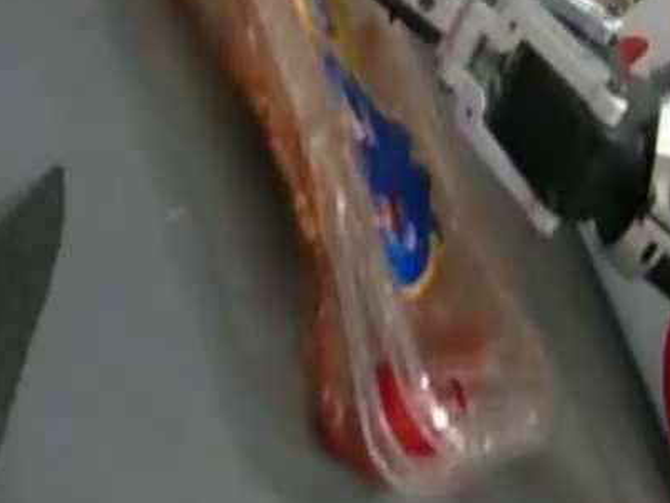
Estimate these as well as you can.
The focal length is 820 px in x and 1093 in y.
checking depth order, the tray at (346, 169) or the spot at pixel (371, 35) nearer the camera? The tray at (346, 169)
How far away from the viewer does the spot at pixel (96, 383) sit? 177 mm
does the camera sit more than 500 mm from the spot at pixel (637, 198)
Return a boolean. False
How far from the camera would you say the spot at pixel (333, 390) is? 224 mm
Does the spot at pixel (338, 211) fall at a range of less than 300 mm from the camera? Return a boolean. True
Check if the spot at pixel (598, 403) is closer to camera than the spot at pixel (82, 376). Return a boolean. False
